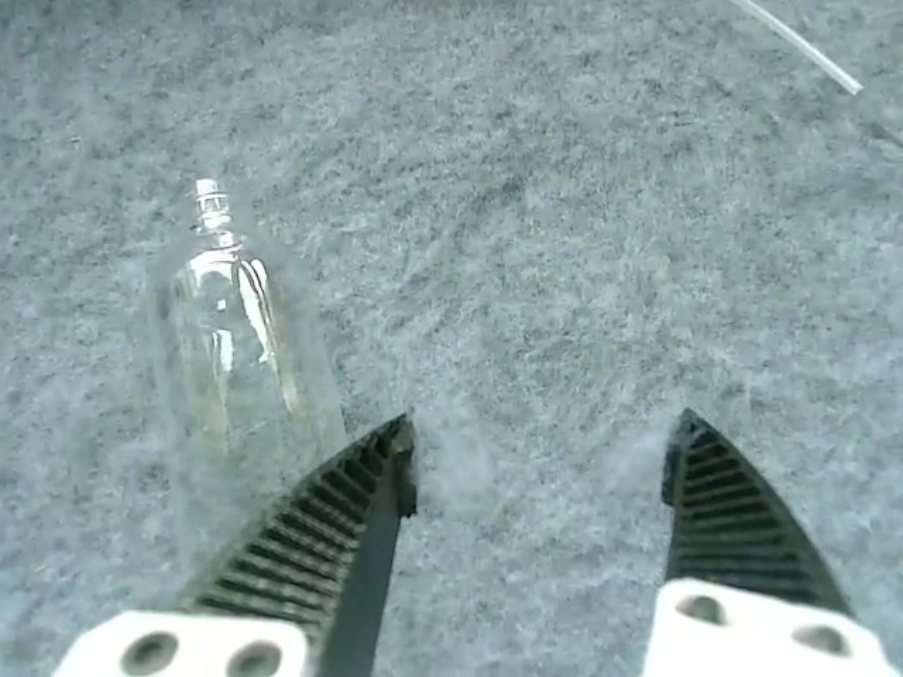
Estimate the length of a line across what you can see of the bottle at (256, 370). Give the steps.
Physical span ≈ 4.9 cm
Endpoints: (158, 381), (328, 362)
Apparent span = √((328 − 158)² + (381 − 362)²) = 171 px
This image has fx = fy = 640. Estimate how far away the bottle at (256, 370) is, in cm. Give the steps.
Distance = focal length × physical span / apparent span = 640 × 4.9 / 171 = 18.3 cm
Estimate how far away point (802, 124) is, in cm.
20.1
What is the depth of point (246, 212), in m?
0.199
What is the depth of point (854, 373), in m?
0.176
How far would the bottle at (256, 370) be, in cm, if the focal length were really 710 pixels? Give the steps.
Distance = focal length × physical span / apparent span = 710 × 4.9 / 171 = 20.3 cm
